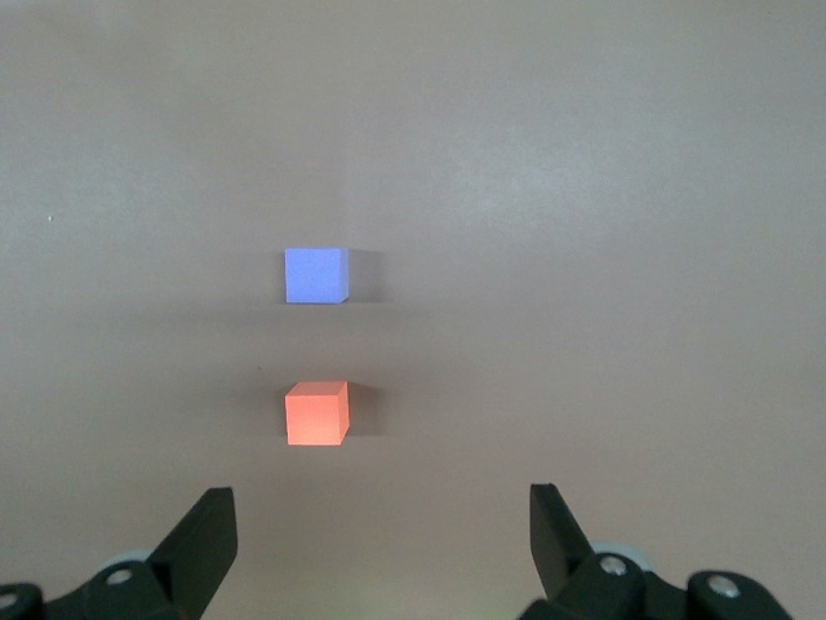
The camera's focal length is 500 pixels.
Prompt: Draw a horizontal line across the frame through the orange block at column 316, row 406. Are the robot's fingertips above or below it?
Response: below

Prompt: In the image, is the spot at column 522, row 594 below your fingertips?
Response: yes

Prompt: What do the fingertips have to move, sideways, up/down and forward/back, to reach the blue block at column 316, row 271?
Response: left: 0.094 metres; up: 0.059 metres; forward: 0.394 metres

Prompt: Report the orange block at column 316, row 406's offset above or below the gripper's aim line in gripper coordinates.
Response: down: 0.096 metres

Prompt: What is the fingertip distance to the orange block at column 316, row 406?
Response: 0.426 metres

